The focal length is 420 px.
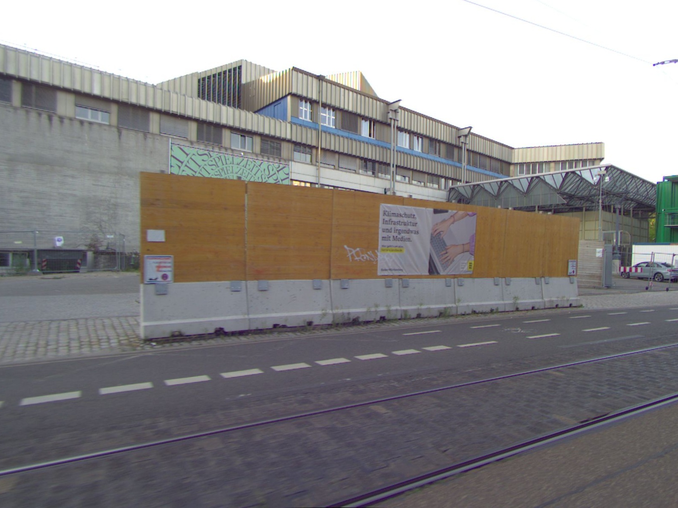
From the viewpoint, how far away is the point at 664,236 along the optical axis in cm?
3789

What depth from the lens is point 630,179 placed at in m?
38.5

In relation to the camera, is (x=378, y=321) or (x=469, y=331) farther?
(x=378, y=321)

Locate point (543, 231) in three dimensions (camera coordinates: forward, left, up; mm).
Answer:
(13821, -6755, 714)

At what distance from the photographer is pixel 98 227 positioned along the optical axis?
25097 millimetres

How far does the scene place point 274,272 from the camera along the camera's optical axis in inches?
356

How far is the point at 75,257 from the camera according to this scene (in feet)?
68.0

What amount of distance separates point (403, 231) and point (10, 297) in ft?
35.9

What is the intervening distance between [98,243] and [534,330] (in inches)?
977

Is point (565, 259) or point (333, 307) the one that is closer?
point (333, 307)

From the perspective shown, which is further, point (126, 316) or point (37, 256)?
point (37, 256)

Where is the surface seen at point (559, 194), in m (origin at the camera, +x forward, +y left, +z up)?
(37.61, -19.83, 5.12)

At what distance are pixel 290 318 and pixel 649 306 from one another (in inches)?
489

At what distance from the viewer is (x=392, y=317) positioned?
10.4 m

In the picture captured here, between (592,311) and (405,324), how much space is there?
21.3 ft

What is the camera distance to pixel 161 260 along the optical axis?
7.87 m

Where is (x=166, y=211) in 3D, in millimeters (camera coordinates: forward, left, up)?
(7925, 3283, 771)

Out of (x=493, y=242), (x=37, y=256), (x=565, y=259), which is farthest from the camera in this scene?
(x=37, y=256)

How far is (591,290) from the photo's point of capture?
1949 centimetres

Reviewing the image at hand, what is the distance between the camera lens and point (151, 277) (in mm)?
7793

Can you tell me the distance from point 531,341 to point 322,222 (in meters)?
4.89

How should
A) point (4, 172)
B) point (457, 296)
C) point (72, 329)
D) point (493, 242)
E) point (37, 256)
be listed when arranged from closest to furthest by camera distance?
point (72, 329) → point (457, 296) → point (493, 242) → point (37, 256) → point (4, 172)

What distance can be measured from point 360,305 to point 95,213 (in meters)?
21.5
